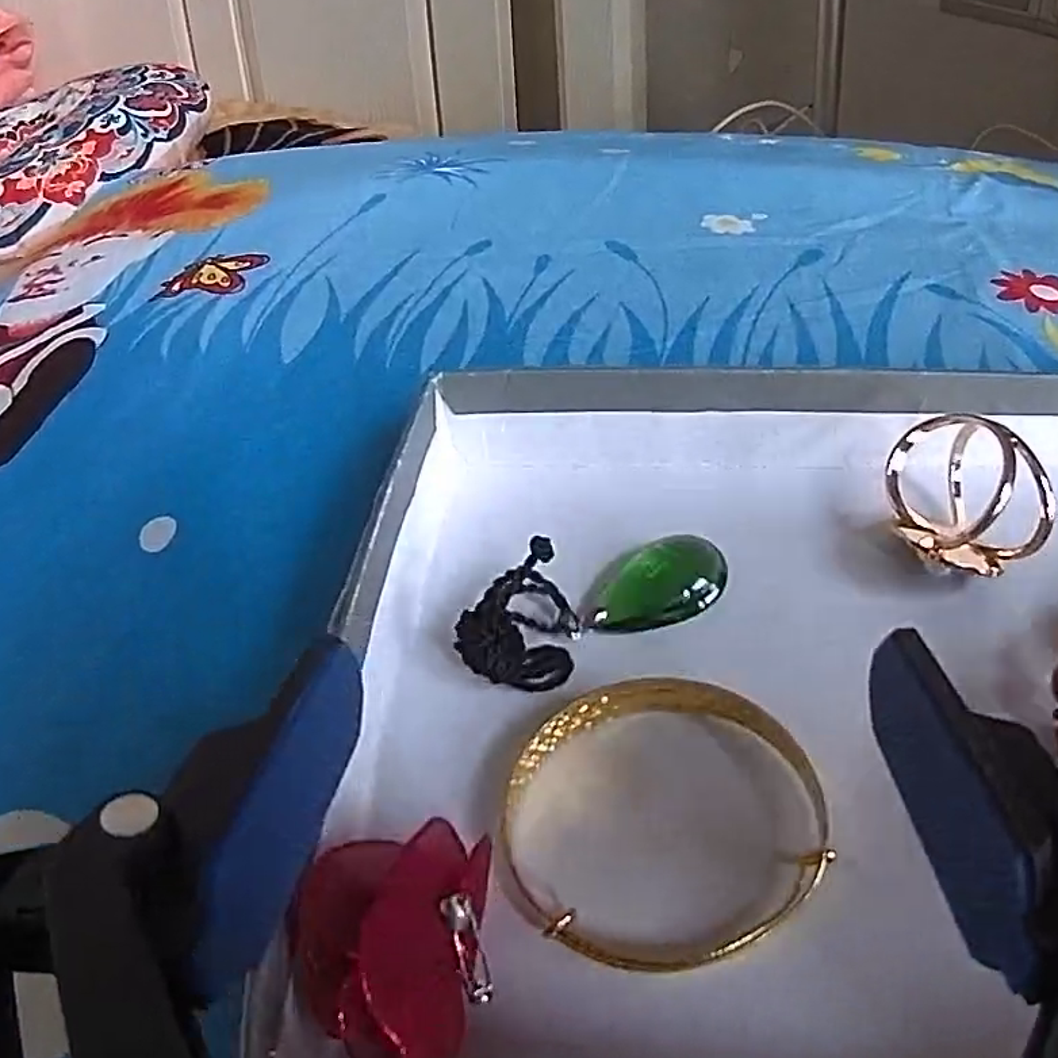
If the white tray at pixel column 857, row 1037 slid sideways at a constant speed, which way, right or left, would get it out of the photo sooner? Format: JSON
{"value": "right"}
Always grabbing the rightmost remaining item in view, which of the red flower brooch at pixel column 383, row 920 or the green pendant at pixel column 669, row 579 gets picked second? Format: JSON
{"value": "the red flower brooch"}
Suppose a calibration error shifted a marker from the green pendant at pixel column 669, row 579 to the red flower brooch at pixel column 383, row 920. In which direction is the shift, right or left? Format: JSON
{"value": "left"}
Turn this picture through a half turn: is the white tray at pixel column 857, row 1037 then on the left or right of it? Format: JSON
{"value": "left"}
